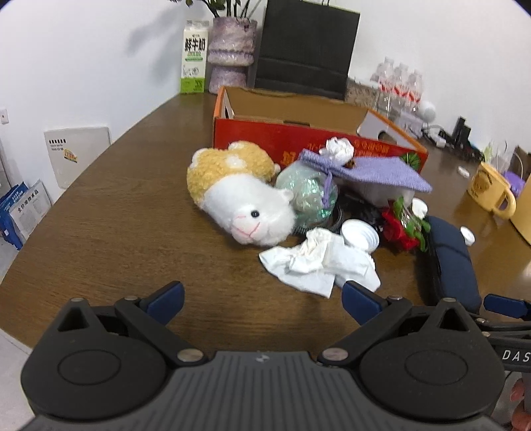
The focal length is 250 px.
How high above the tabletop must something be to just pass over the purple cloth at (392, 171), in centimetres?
Its top is 7.4 centimeters up.

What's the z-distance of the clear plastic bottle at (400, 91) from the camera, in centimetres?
The clear plastic bottle at (400, 91) sits about 64.5 centimeters away.

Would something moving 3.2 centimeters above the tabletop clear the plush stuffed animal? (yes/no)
No

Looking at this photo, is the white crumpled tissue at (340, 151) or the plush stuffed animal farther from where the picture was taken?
Looks like the white crumpled tissue.

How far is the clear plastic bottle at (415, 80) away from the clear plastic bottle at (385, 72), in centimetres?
Straight line: 12.3 centimeters.

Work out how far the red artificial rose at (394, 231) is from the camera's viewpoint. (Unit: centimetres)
It's roughly 22.8 centimeters from the lens.

